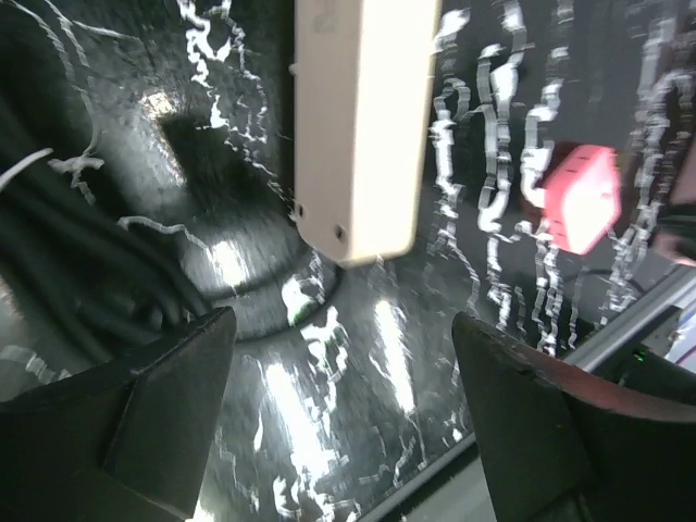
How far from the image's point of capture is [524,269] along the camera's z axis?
0.983 ft

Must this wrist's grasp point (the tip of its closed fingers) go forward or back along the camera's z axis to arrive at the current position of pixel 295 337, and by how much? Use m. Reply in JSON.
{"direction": "forward", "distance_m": 0.064}

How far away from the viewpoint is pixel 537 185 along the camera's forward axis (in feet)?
0.894

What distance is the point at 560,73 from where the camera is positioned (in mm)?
246

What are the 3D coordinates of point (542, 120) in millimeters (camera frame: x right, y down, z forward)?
(115, -87, 252)

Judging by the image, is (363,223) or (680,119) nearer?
(363,223)

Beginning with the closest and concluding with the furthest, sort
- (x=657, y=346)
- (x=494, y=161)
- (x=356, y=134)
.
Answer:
(x=356, y=134) → (x=494, y=161) → (x=657, y=346)

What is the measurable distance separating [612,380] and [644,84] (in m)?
0.289

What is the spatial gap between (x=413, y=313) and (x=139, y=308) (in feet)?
0.496

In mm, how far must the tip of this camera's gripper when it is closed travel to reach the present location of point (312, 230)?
44

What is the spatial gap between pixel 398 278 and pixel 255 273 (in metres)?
0.085

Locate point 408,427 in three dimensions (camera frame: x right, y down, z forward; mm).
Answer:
(41, 113, 294)

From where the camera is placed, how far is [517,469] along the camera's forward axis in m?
0.095

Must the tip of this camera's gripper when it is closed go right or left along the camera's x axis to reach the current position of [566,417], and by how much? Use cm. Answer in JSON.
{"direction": "right", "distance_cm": 4.0}

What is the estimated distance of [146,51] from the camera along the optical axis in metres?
0.138

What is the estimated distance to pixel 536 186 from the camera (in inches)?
10.74

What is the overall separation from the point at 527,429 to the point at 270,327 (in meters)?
0.137

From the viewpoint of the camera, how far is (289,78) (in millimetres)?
166

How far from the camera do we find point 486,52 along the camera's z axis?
0.697ft

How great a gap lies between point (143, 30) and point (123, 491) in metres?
0.134

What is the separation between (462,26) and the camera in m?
0.199

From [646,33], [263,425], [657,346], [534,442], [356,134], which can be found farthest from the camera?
[657,346]

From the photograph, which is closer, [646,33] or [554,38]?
[554,38]

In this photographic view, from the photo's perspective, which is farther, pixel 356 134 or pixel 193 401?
pixel 356 134

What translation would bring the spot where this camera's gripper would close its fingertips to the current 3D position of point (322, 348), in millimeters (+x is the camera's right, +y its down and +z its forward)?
(-13, 25, 77)

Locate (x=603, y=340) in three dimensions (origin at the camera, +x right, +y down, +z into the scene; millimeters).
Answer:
(256, 77, 425)
